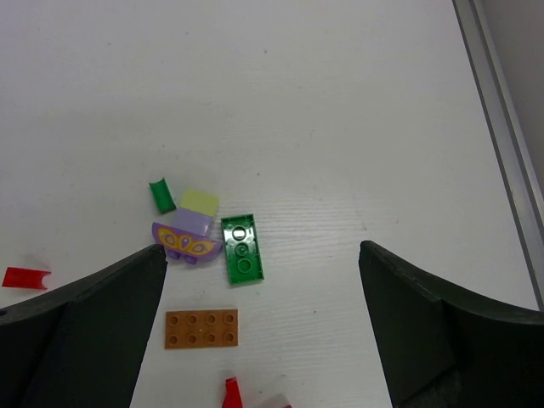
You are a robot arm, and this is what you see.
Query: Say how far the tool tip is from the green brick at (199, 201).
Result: 6.6 inches
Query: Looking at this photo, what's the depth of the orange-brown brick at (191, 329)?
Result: 11.5 inches
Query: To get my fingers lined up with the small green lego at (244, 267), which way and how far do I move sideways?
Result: 0.9 inches to the left
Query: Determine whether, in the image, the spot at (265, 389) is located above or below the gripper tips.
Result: below
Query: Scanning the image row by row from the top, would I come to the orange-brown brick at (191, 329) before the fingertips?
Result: no
